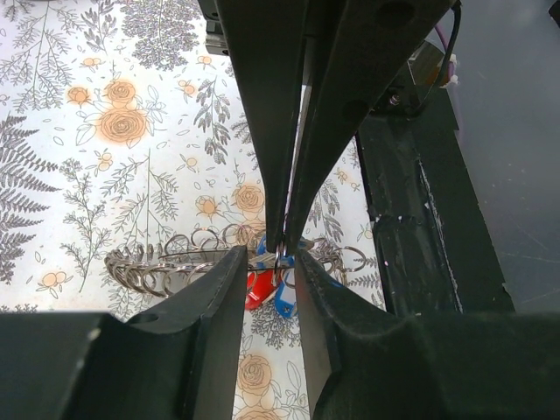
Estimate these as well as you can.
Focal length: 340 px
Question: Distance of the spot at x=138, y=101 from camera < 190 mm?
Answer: No.

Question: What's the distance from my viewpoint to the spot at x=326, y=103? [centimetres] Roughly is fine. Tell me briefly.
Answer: Along the camera's viewing axis, the spot at x=326, y=103 is 10 cm out.

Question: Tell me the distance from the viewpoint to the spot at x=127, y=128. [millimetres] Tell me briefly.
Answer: In this image, the depth of the spot at x=127, y=128 is roughly 326 mm.

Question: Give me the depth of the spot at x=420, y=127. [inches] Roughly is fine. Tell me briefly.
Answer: The spot at x=420, y=127 sits 15 in from the camera.

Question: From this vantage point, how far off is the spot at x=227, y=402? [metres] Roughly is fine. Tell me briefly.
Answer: The camera sees the spot at x=227, y=402 at a depth of 0.09 m.

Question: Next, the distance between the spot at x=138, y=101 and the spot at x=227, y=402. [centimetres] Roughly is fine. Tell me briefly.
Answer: The distance separating the spot at x=138, y=101 and the spot at x=227, y=402 is roughly 32 cm.

